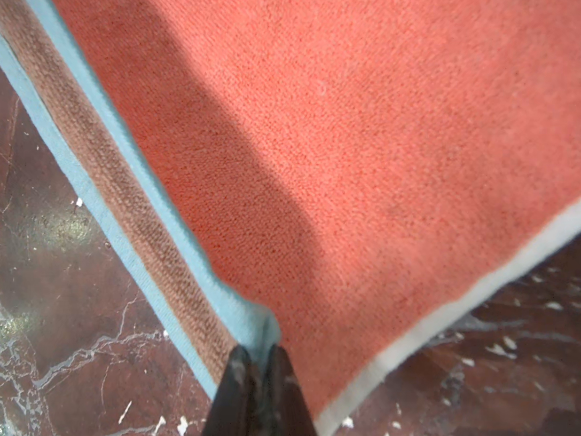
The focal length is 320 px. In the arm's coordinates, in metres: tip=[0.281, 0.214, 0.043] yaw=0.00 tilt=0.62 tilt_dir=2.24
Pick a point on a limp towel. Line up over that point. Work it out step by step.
Limp towel: pixel (393, 84)
Spot straight below the gripper: (281, 320)
Gap right in the picture ~ 0.039 m
Gap up in the picture ~ 0.080 m
Picture right, in the arm's axes = (cos(yaw), sin(yaw)) = (cos(0.00), sin(0.00)) = (1.000, 0.000)
Picture up, in the arm's axes = (-sin(yaw), cos(yaw)) = (0.000, 1.000)
Move = gap right * picture right + gap up * picture up = 0.039 * (1.000, 0.000) + 0.080 * (0.000, 1.000) = (0.039, 0.080) m
Goal = tip + move = (0.281, 0.214) + (0.039, 0.080) = (0.320, 0.294) m
Distance to move = sqrt(0.039**2 + 0.080**2) = 0.089 m
Lined up already (within 0.02 m)? 0.089 >= 0.02, so no
